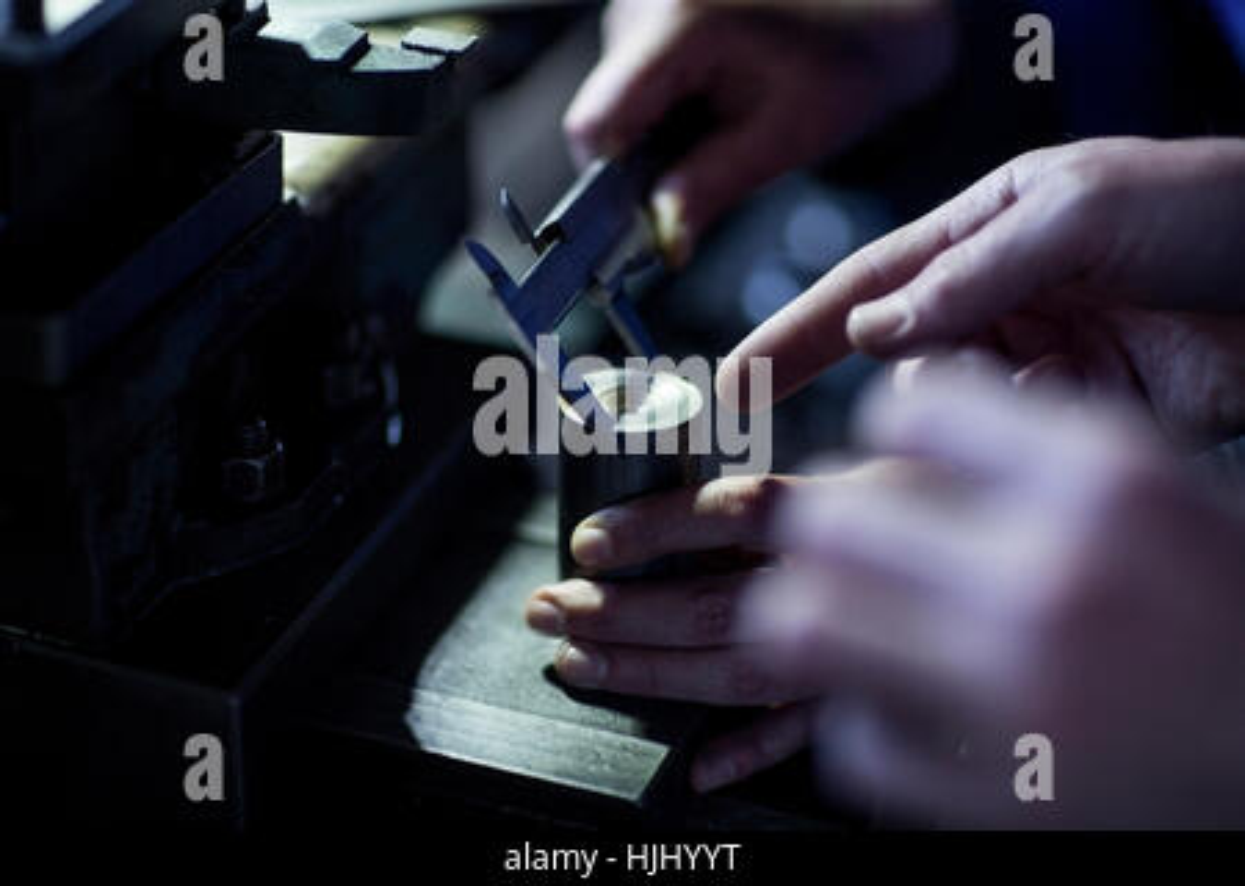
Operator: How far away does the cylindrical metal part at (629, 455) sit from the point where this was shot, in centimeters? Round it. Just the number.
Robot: 64
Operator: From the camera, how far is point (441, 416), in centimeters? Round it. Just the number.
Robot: 72
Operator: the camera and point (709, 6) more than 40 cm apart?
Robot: Yep.
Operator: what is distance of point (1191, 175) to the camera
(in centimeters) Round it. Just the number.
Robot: 66
